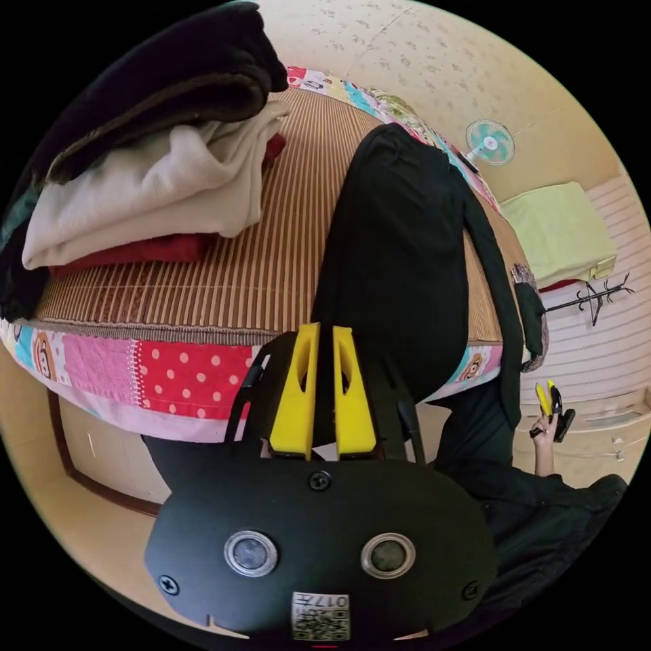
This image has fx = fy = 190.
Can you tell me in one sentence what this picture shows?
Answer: A black gripper with yellow fingers is held over a bed with a striped mat, where a black garment lies beside a stack of folded clothes.
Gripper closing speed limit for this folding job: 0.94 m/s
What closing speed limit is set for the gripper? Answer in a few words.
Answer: 0.94 m/s
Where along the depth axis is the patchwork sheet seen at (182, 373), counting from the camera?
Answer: 5.6 inches
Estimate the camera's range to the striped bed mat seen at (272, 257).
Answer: 7.2 inches
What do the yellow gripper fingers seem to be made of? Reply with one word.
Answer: Plastic
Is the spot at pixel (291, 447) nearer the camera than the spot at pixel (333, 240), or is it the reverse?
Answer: The spot at pixel (291, 447)
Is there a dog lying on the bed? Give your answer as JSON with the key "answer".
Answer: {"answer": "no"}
